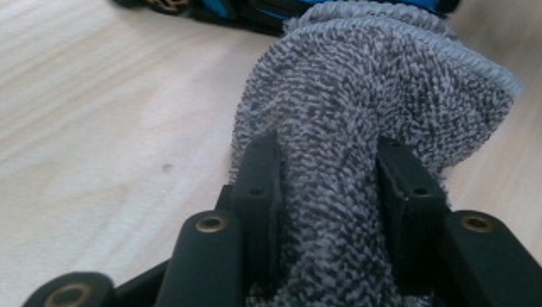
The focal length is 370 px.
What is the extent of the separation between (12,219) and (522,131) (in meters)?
0.209

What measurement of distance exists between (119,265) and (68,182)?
31mm

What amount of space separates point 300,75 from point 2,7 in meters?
0.119

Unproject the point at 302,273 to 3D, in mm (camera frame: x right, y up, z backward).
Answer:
(6, -22, -67)

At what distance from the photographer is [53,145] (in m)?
0.122

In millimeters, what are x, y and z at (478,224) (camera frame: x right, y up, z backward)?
(37, -13, -64)

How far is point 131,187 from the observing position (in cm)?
12.2

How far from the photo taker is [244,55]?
15.1cm

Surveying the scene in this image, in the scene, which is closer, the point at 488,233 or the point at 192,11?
the point at 488,233

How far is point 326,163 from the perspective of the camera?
0.247 ft

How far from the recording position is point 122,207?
0.391ft

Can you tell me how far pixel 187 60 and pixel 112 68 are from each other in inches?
1.07

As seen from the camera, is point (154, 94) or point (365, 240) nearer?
point (365, 240)

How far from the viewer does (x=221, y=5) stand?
0.470 ft

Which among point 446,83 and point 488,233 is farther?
point 446,83

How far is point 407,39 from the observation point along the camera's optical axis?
3.37 inches

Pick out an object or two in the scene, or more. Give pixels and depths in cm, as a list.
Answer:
- grey terry cloth (370, 109): 8.4 cm

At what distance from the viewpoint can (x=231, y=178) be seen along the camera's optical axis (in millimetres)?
128
